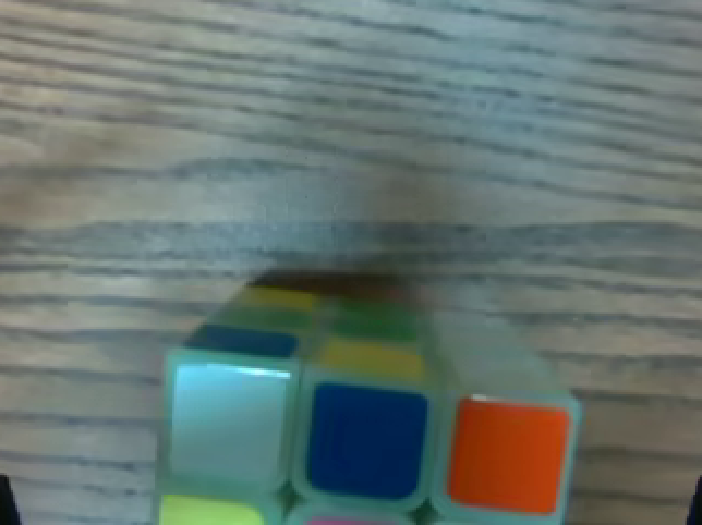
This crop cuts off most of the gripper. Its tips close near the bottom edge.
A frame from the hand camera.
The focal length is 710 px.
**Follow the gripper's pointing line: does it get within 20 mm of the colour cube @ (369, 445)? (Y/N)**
Y

